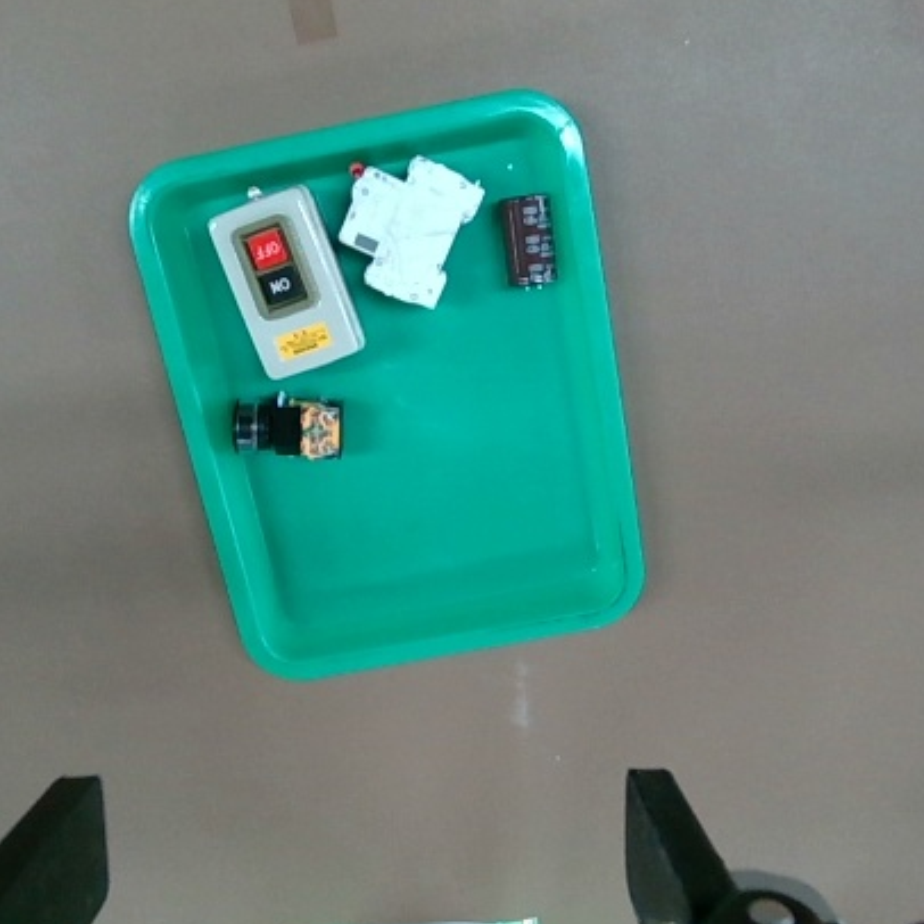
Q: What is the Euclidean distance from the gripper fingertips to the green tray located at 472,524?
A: Approximately 0.414 metres.
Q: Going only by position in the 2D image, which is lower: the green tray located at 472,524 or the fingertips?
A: The fingertips.
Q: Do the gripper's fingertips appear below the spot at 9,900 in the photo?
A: No.
